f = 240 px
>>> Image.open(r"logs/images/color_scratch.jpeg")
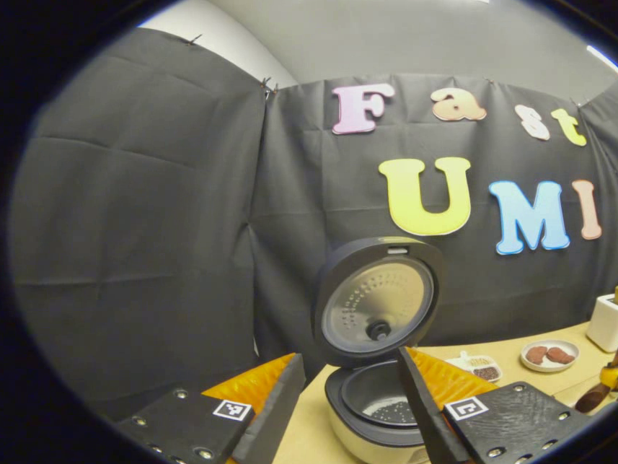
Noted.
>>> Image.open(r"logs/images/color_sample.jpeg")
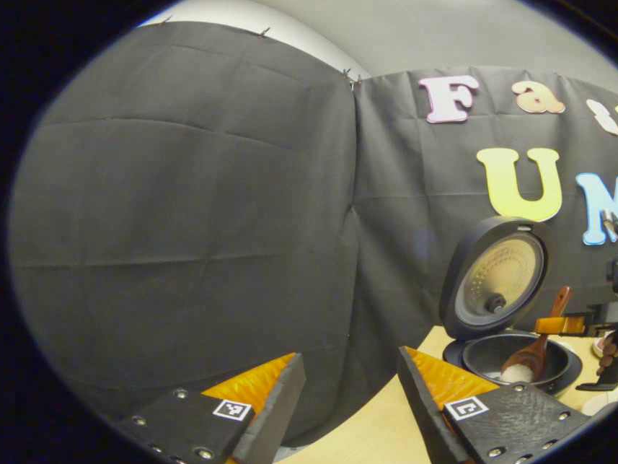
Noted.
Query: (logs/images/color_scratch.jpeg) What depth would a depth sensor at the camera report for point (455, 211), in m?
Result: 0.694
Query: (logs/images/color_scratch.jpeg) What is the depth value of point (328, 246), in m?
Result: 0.846
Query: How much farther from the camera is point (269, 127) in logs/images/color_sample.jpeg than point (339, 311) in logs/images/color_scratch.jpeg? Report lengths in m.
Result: 0.388
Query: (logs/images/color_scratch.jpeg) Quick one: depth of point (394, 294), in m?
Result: 0.357
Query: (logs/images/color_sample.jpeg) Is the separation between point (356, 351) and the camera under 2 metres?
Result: yes
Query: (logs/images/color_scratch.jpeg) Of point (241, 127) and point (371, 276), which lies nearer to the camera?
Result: point (371, 276)
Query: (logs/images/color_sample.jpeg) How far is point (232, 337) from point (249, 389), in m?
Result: 0.594
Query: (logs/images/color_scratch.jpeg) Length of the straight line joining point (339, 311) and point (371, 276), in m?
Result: 0.084
